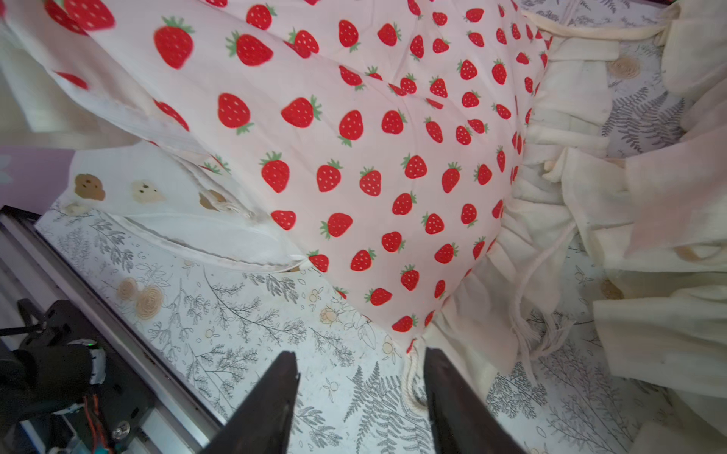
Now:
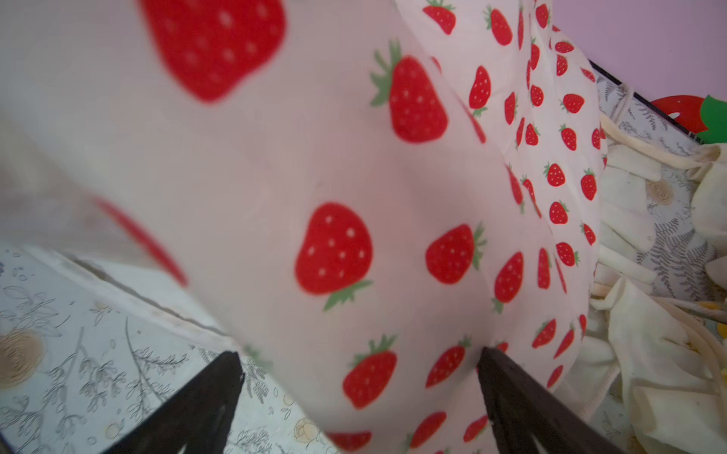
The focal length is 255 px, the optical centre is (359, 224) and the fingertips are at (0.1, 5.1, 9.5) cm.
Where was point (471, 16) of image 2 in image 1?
out of view
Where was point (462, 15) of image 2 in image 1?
out of view
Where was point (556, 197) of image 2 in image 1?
[468, 88]
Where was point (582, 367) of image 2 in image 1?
[545, 231]
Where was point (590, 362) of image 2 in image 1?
[550, 226]
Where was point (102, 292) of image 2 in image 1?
[186, 254]
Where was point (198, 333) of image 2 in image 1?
[247, 266]
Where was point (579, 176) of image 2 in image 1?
[489, 67]
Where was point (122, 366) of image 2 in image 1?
[207, 296]
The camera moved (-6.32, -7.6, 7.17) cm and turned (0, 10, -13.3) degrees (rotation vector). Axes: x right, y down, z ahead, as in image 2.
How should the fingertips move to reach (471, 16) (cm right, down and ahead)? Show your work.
Match in image 1: out of view, so can't triangulate
Estimated depth ≈ 12.9 cm
Right of the camera ≈ 5.7 cm
Down from the camera ≈ -9.9 cm
From the fingertips = (right, down, depth) − fingertips = (5.7, -9.9, 12.9) − (0.1, 5.1, 9.5) = (5.6, -15.0, 3.4) cm
Between the fingers? no
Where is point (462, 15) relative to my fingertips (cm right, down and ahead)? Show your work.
Match in image 1: out of view, so can't triangulate
Estimated depth ≈ 12.7 cm
Right of the camera ≈ 5.2 cm
Down from the camera ≈ -9.7 cm
From the fingertips = (right, down, depth) − fingertips = (5.2, -9.7, 12.7) − (0.1, 5.1, 9.5) = (5.1, -14.8, 3.2) cm
Between the fingers? no
